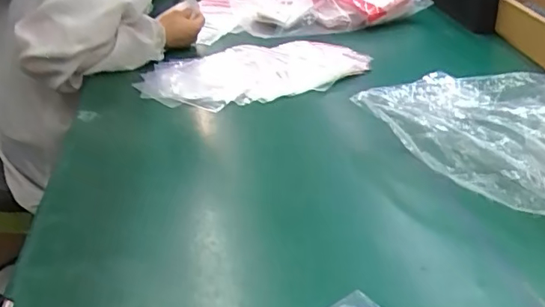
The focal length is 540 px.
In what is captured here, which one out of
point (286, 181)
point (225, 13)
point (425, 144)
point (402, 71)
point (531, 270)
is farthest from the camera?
point (225, 13)

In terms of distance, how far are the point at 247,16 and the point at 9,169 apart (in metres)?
0.618

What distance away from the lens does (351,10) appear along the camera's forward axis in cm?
126.0

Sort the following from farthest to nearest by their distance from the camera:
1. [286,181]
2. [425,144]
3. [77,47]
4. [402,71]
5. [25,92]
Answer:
[402,71]
[25,92]
[77,47]
[286,181]
[425,144]

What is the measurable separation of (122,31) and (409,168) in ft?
2.005

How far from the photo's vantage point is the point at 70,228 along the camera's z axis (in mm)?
554

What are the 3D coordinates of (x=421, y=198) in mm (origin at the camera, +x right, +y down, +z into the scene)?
(174, 53, 628)

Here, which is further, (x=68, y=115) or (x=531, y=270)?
(x=68, y=115)

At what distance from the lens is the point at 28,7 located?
933 mm

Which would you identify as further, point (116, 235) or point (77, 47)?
point (77, 47)

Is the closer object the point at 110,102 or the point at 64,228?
the point at 64,228

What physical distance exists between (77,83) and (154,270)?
1.861 feet

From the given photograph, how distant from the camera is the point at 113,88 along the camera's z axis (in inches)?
36.32

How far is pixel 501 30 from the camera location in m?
1.059

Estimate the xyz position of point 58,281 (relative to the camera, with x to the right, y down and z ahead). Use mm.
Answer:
(-194, 116, 488)

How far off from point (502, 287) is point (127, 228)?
0.383 m

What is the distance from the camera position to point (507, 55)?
107.6 cm

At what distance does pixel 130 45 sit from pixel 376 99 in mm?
522

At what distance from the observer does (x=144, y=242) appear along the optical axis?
0.556 m

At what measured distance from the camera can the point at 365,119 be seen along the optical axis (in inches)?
29.74

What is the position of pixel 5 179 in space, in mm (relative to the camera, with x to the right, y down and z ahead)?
(-569, 55, 1149)

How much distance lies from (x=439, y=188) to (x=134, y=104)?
1.689 feet

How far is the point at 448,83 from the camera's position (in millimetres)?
828
